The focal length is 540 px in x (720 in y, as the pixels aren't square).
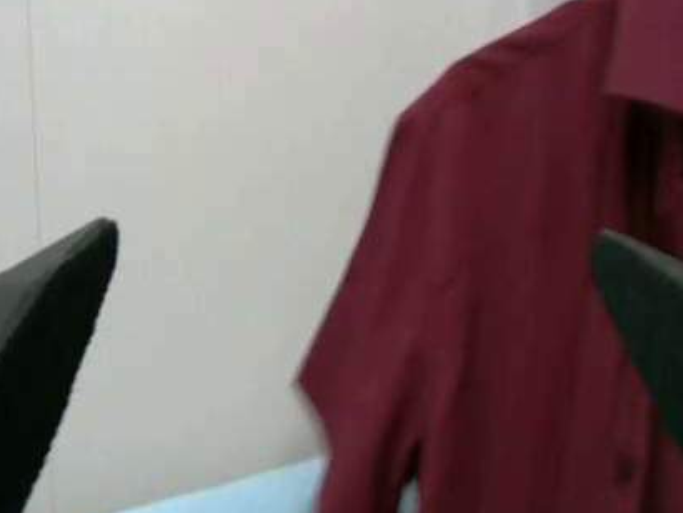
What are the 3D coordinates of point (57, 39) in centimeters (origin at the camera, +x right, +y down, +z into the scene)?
(-29.1, -16.7, 52.8)

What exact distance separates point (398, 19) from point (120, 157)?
389 millimetres

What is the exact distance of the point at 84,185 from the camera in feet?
1.805

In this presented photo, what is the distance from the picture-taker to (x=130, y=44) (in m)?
0.563

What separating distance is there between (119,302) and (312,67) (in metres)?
0.312

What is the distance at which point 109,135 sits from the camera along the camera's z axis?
0.559 meters

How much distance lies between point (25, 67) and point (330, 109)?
346mm

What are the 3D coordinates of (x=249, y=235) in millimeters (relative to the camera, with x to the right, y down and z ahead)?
(-112, -19, 644)

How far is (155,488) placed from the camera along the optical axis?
61.2 cm

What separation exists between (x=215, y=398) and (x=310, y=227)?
0.641ft

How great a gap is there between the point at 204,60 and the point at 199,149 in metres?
0.076

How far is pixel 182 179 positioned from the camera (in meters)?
0.601

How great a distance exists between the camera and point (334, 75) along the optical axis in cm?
68.4

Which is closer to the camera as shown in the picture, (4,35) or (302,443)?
(4,35)

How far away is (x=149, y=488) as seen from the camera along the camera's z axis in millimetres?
608

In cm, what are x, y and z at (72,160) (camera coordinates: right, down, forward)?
(-28.1, -7.5, 54.3)

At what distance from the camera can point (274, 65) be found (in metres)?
0.644

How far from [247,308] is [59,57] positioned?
292mm

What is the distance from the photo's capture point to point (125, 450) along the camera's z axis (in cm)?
59.4
